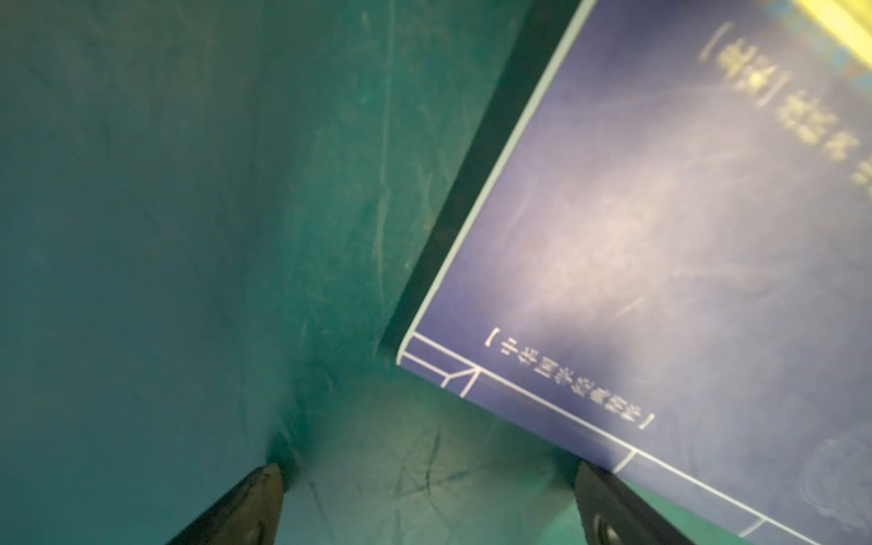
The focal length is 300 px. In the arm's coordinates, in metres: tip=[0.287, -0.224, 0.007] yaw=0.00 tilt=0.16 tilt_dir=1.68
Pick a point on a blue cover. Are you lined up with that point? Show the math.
Blue cover: pixel (646, 309)
Going straight down, the gripper lands at: (433, 453)
Gap right in the picture ≈ 0.052 m
Gap up in the picture ≈ 0.049 m
Picture right, in the arm's axes = (cos(yaw), sin(yaw)) = (cos(0.00), sin(0.00)) = (1.000, 0.000)
Picture up, in the arm's axes = (-sin(yaw), cos(yaw)) = (0.000, 1.000)
Move = gap right * picture right + gap up * picture up = 0.052 * (1.000, 0.000) + 0.049 * (0.000, 1.000) = (0.052, 0.049) m
Goal = tip + move = (0.287, -0.224) + (0.052, 0.049) = (0.339, -0.175) m
Distance to move = sqrt(0.052^2 + 0.049^2) = 0.071 m
Lined up (within 0.02 m)? 0.071 >= 0.02, so no
